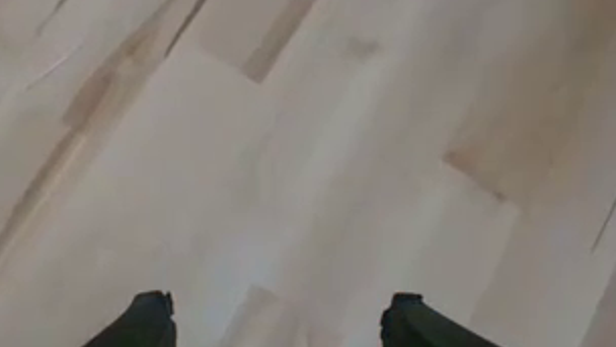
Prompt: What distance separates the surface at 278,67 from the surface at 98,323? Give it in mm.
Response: about 140 mm

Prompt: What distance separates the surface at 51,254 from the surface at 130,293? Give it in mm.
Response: about 37 mm

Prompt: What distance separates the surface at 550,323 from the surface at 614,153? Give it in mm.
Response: about 89 mm

